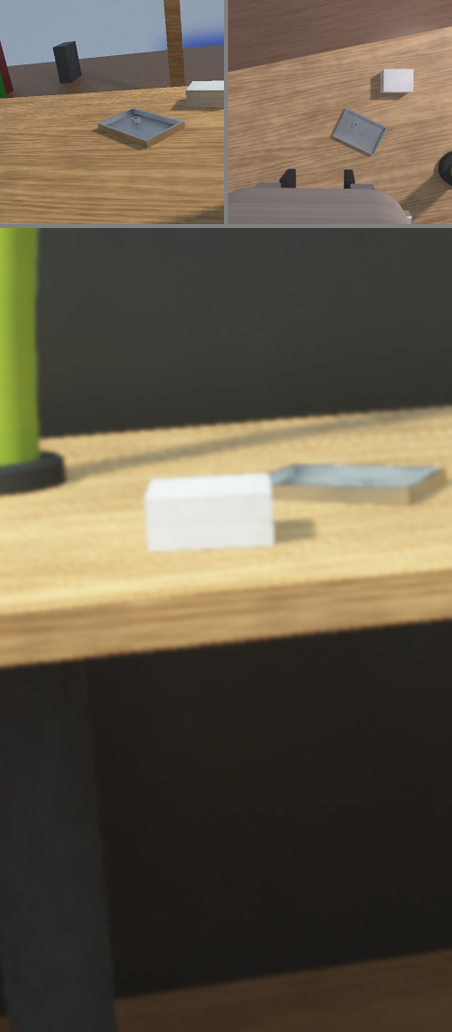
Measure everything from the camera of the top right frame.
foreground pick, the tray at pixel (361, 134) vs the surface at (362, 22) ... tray at pixel (361, 134)
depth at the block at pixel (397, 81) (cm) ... 38.2
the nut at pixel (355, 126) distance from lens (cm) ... 40.7
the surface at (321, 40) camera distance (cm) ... 107.7
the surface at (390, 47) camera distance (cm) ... 41.1
